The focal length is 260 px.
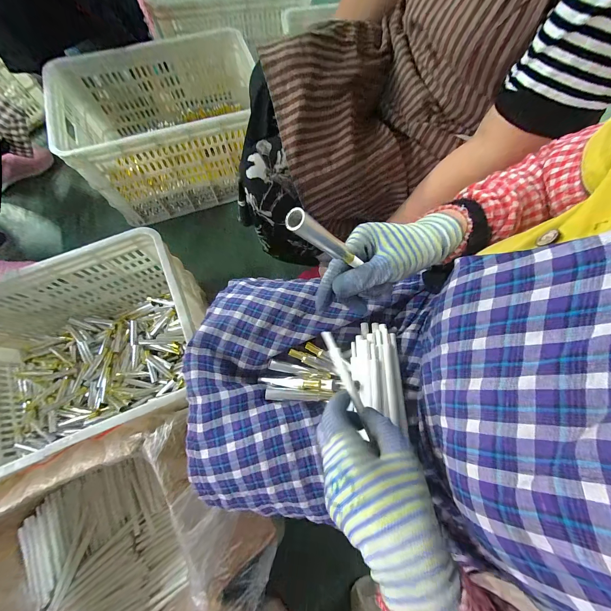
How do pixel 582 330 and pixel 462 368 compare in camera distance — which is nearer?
pixel 582 330

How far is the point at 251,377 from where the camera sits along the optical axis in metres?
0.356

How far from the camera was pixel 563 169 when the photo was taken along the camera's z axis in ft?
0.859

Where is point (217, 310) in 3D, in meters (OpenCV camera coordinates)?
(-0.116, 0.007, 0.343)

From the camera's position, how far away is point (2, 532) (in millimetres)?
499

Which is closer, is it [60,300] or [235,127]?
[60,300]

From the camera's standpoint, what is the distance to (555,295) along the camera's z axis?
0.169m

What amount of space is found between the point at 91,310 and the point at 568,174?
925 millimetres

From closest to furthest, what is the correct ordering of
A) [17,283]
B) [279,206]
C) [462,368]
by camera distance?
[462,368] < [279,206] < [17,283]

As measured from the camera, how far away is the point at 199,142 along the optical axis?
0.675m

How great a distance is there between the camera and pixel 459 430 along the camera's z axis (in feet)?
0.652

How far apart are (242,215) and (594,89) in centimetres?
56.0

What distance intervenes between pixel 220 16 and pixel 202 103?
0.257 m

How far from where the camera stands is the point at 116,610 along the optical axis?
49.9 cm

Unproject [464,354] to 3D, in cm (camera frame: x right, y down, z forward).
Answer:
(12.5, 3.8, 20.5)

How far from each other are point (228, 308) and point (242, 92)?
0.925m

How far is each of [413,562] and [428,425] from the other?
121 mm

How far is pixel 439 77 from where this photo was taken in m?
0.428

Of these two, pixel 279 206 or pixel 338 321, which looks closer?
pixel 338 321

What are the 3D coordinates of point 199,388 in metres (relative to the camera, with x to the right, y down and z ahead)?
(-0.122, 0.095, 0.299)

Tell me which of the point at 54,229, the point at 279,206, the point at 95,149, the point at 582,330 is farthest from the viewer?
the point at 54,229

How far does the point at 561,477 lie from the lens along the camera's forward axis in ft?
0.473

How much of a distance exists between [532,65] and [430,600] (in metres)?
0.532
